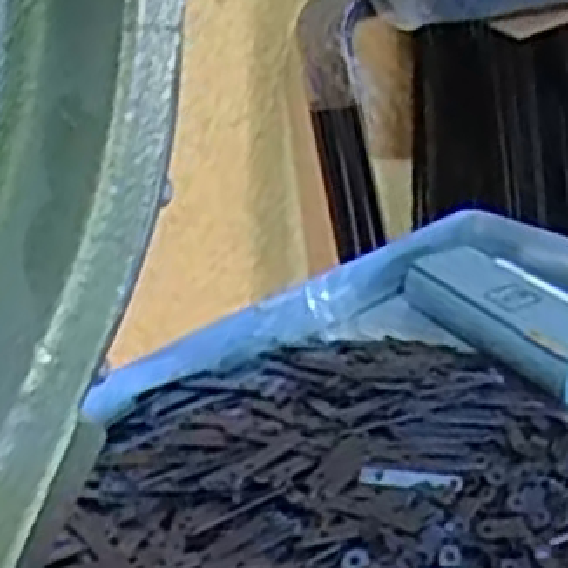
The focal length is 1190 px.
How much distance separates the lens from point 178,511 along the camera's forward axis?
0.57 metres

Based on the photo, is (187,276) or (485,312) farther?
(187,276)

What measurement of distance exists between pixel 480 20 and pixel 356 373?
928 mm

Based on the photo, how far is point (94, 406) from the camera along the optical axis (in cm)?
65.5

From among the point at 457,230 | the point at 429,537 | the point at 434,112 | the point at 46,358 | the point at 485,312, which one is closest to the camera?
the point at 46,358

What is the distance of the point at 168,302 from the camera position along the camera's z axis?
1.70m

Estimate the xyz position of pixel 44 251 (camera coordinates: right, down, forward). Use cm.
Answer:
(-4.7, -0.6, 23.8)

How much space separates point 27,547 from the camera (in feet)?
0.79

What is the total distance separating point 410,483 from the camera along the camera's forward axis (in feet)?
1.87

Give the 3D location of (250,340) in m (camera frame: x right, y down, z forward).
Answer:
(-0.020, 0.033, 0.706)

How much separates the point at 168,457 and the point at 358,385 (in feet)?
0.39

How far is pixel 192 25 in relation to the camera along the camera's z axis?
1.59 metres

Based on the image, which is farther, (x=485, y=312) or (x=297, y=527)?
(x=485, y=312)

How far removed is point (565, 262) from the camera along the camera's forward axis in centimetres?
79.2

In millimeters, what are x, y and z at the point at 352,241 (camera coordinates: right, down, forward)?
(94, -58, 1618)

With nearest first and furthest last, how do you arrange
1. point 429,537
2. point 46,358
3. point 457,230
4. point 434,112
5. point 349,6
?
point 46,358 → point 429,537 → point 457,230 → point 349,6 → point 434,112

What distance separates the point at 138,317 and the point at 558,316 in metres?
1.04

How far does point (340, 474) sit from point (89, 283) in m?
0.36

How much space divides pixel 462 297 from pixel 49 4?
0.52m

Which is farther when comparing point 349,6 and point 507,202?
point 507,202

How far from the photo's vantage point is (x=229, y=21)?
5.150ft

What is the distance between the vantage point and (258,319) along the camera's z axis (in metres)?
0.71

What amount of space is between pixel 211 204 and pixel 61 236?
1475 millimetres
